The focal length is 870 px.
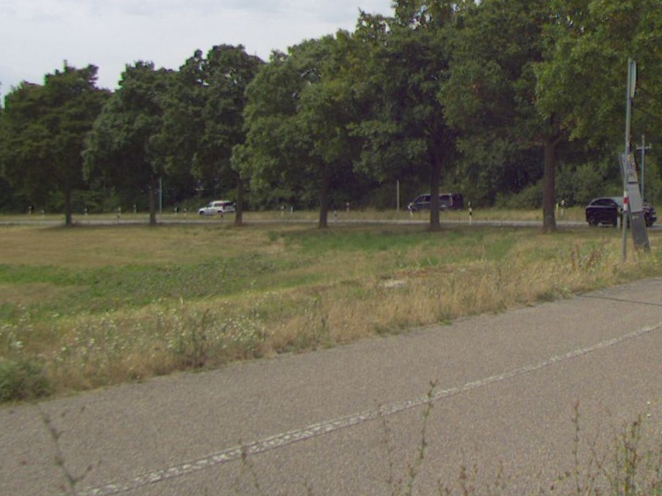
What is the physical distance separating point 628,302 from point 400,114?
34.2m

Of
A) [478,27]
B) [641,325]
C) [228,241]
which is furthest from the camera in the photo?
[228,241]

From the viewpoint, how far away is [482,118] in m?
37.9

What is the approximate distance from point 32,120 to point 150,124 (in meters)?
15.1

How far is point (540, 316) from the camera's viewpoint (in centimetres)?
863

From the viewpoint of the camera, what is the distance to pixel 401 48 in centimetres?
4181

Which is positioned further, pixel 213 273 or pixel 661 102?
pixel 213 273

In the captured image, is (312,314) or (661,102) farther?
(661,102)

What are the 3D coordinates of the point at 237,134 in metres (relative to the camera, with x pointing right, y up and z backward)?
(-6.99, 8.20, -66.39)

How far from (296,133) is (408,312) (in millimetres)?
44534

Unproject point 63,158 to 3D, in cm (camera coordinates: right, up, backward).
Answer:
(-2323, 767, -7909)

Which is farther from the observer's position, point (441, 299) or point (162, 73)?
point (162, 73)

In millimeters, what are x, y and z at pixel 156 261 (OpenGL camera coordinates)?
(-9148, -641, -47672)

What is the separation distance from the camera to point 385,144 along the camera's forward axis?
1654 inches

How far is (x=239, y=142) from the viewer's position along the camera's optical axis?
5773 centimetres

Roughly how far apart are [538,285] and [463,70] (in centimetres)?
2522

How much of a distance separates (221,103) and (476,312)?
56.5 metres

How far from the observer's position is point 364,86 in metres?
42.6

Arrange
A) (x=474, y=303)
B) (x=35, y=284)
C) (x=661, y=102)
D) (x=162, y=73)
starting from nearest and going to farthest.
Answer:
(x=474, y=303) < (x=661, y=102) < (x=35, y=284) < (x=162, y=73)

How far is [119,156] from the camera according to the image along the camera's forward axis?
7632 cm

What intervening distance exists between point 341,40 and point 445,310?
134 feet

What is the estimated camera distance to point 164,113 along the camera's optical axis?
63646 millimetres

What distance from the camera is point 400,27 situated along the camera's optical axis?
4334 centimetres
